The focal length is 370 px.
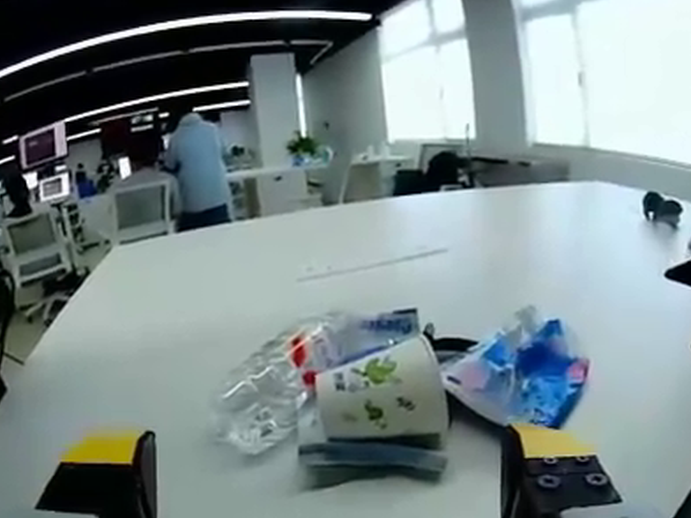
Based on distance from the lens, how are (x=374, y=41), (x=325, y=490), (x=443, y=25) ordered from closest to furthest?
1. (x=325, y=490)
2. (x=443, y=25)
3. (x=374, y=41)

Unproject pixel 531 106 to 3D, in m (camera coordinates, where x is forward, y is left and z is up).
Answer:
(2.561, -1.510, 1.229)

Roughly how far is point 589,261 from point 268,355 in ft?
1.968

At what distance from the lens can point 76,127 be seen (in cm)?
454.9

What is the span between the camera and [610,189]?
1.429 meters

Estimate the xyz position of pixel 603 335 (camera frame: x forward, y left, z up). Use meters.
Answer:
(0.362, -0.311, -0.086)

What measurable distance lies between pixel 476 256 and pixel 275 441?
51.5 centimetres

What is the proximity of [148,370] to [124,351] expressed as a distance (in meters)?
0.075

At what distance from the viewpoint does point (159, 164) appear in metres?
2.610

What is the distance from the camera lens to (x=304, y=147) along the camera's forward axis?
146.41 inches

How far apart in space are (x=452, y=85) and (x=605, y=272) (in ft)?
11.325

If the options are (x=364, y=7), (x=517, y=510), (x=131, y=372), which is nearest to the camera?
(x=517, y=510)

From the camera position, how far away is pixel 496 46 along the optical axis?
266.7 centimetres

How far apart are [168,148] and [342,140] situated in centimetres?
377.5

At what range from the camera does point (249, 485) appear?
0.224m

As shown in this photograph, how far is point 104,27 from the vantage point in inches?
113.36

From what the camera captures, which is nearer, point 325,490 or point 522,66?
point 325,490

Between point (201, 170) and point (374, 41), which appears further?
point (374, 41)

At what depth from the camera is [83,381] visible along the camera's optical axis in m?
0.339

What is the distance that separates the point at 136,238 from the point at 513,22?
341.8cm

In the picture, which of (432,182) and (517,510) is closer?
(517,510)

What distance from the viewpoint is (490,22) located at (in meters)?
2.612

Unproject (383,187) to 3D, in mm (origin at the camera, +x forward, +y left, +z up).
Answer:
(3351, -350, 649)
